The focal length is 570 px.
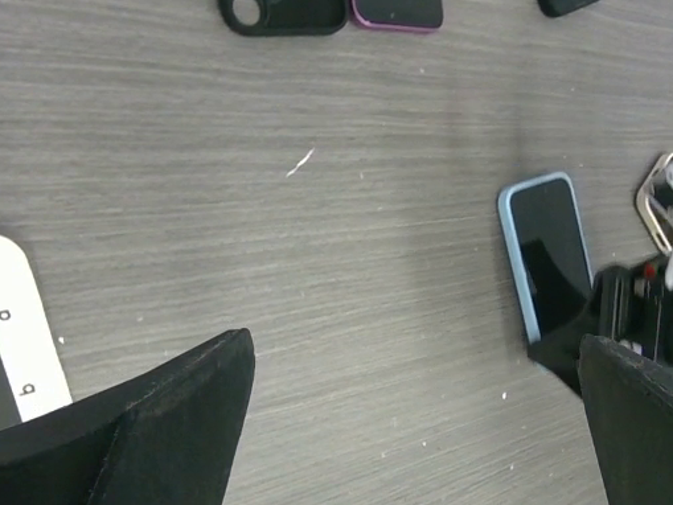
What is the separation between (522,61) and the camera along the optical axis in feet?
1.430

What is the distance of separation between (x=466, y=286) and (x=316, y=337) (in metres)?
0.124

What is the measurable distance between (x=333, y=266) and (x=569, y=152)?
0.778 feet

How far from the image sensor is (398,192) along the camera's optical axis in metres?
0.390

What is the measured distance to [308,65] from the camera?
359 mm

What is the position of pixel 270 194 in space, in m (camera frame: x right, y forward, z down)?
(-0.038, 0.350, -0.034)

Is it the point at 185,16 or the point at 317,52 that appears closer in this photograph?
the point at 185,16

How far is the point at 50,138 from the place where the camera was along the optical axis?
0.302 m

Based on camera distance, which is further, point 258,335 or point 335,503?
point 335,503

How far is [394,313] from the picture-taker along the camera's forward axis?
1.283 ft

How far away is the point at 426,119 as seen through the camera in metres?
0.397

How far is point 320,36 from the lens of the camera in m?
0.360

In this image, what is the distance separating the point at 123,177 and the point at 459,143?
0.224 m

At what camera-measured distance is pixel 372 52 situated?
0.378 m

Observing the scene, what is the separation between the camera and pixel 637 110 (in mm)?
503

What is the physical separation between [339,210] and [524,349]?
198 mm

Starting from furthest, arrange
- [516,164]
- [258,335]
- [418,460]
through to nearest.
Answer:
[516,164] > [418,460] > [258,335]

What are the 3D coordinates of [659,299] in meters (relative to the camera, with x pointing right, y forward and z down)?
(0.195, 0.320, 0.028)

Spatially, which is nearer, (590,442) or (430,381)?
(430,381)

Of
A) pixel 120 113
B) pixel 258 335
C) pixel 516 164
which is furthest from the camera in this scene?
pixel 516 164

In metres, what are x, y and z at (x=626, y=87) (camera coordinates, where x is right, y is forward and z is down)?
(0.265, 0.494, -0.152)

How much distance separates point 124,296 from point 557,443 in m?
0.364

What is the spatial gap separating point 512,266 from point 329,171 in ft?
0.551
